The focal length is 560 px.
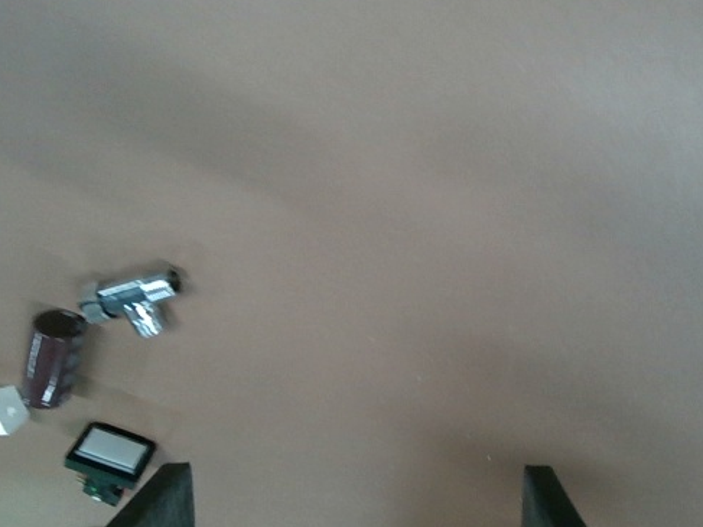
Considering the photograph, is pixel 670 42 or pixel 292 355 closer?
pixel 670 42

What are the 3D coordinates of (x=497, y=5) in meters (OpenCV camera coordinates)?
(0.073, -0.130, 0.280)

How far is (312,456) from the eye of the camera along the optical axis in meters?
0.40

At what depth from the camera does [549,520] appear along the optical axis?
118 mm

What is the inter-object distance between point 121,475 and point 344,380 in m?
0.17

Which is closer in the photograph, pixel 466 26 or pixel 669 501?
pixel 466 26

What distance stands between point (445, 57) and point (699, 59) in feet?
0.43

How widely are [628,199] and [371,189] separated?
14.7 centimetres

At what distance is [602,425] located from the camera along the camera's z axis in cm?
37.1

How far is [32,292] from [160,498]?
0.29 meters

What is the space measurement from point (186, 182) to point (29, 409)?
0.711 ft

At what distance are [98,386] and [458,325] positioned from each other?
0.824 feet

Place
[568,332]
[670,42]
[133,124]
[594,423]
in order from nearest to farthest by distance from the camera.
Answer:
1. [670,42]
2. [133,124]
3. [568,332]
4. [594,423]

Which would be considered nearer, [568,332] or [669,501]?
[568,332]

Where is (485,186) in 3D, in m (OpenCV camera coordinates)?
(0.077, -0.043, 0.316)

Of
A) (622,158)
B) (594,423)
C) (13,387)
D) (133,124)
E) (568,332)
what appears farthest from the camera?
(13,387)

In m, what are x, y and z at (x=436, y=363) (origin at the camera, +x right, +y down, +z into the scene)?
(0.056, 0.066, 0.364)

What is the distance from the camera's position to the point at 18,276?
36.8 centimetres

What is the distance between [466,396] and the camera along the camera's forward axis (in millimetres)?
372

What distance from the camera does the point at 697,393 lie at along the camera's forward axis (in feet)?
1.16

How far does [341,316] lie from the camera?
357 millimetres

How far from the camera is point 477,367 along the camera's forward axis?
0.36 metres

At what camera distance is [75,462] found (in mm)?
385
